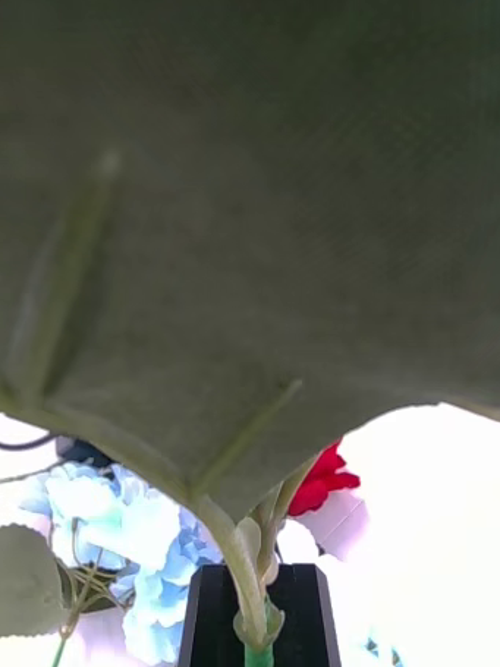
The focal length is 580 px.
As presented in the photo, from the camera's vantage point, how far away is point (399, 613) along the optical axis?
338mm

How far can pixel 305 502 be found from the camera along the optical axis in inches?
14.16

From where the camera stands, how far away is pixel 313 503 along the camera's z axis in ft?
1.194

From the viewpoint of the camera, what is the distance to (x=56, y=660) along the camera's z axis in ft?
1.360

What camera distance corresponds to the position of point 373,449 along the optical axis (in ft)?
1.323

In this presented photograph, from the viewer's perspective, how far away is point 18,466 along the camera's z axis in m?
0.555

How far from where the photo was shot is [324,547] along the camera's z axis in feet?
1.243

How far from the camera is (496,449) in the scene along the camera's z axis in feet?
1.199

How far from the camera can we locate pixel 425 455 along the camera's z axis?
38.3 centimetres
